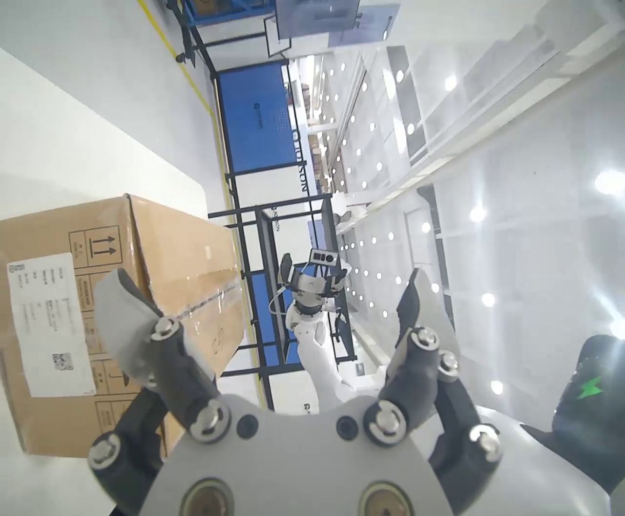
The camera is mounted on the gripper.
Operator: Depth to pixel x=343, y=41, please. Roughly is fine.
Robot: Pixel x=343, y=41 sits about 293 centimeters away.
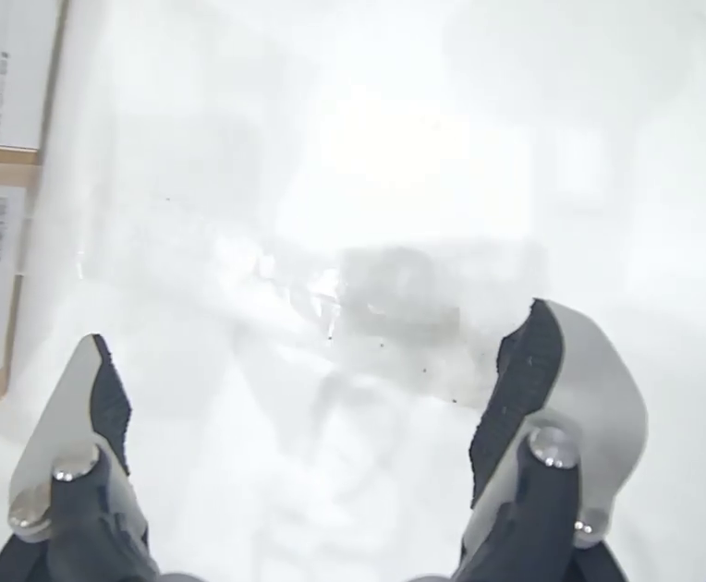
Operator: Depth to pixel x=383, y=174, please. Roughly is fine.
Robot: Pixel x=383, y=174 sits about 16 centimeters away.
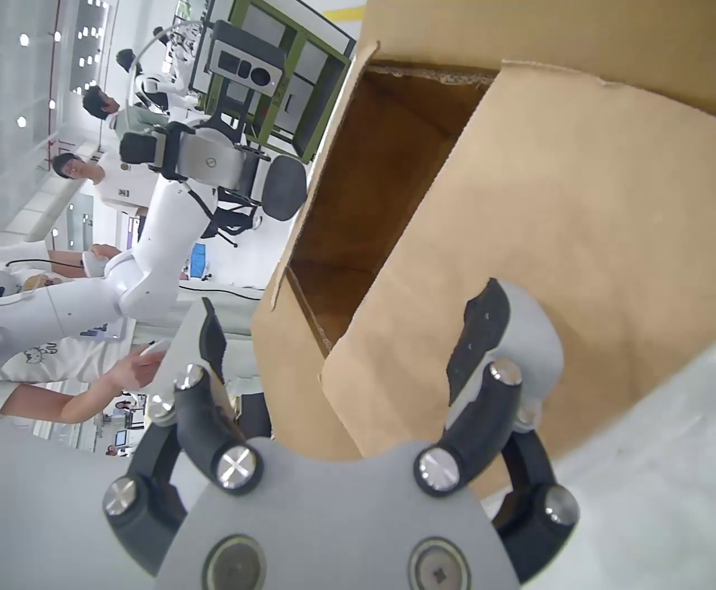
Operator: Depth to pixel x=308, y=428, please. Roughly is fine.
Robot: Pixel x=308, y=428 sits about 24 centimeters away.
